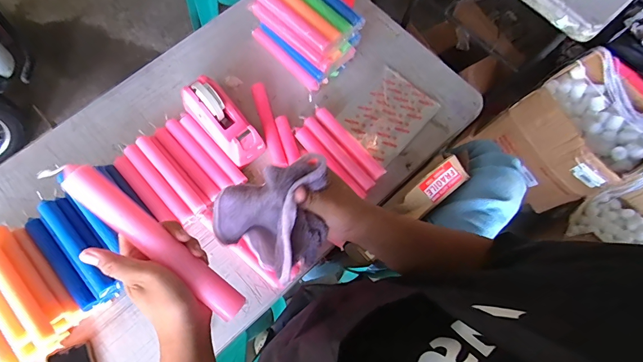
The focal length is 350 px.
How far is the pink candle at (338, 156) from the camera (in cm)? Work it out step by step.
Opposite edges: (305, 118), (371, 188)
Real span ≈ 19.8 cm
Span in the image = sqrt((371 - 305)^2 + (188 - 118)^2) = 96 px
Distance = focal length * real span / span in the image = 350 * 19.8 / 96 = 72.2 cm
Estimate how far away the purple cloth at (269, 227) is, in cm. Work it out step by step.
Opposite edges: (282, 166), (282, 285)
Real span ≈ 10.8 cm
Span in the image = 285 - 166 = 119 px
Distance = focal length * real span / span in the image = 350 * 10.8 / 119 = 31.8 cm
